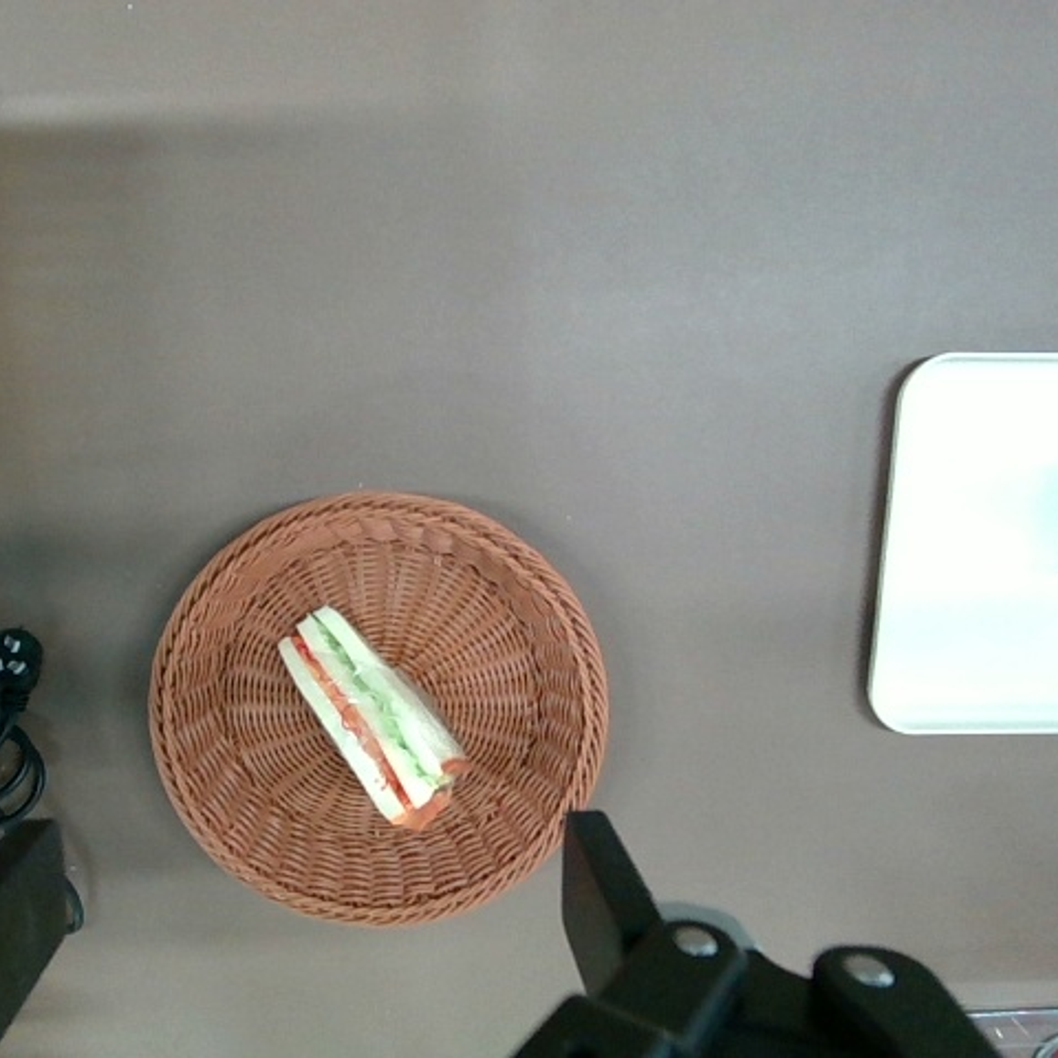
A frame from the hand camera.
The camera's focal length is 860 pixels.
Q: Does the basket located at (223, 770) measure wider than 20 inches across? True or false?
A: false
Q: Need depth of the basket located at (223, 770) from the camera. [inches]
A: 22.7
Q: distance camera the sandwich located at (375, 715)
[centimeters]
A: 50.5
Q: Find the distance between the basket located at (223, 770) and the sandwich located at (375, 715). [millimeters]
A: 139
